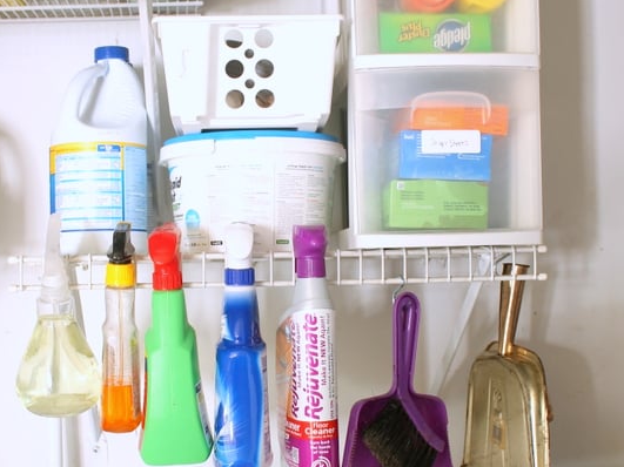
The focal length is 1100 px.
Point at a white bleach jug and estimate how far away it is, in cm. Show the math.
Location: (101, 155)
Opposite edges: (94, 251), (108, 45)
Size in pixels = sqrt((108 - 94)**2 + (251 - 45)**2) = 206 px
Actual size ~ 23.7 cm
Distance = focal length * actual size / size in pixels = 1100 * 23.7 / 206 = 126.6 cm
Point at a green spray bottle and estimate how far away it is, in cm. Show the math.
Location: (170, 366)
Opposite edges: (163, 225), (175, 462)
Size in pixels = sqrt((175 - 163)**2 + (462 - 225)**2) = 237 px
Actual size ~ 26.7 cm
Distance = focal length * actual size / size in pixels = 1100 * 26.7 / 237 = 123.9 cm
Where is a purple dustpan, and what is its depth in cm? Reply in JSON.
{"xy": [422, 418], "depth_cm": 133.6}
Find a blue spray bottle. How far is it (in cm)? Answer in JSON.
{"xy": [242, 369], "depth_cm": 124.8}
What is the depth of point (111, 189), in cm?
124.5
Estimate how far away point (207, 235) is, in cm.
124.9
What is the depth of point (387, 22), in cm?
124.3
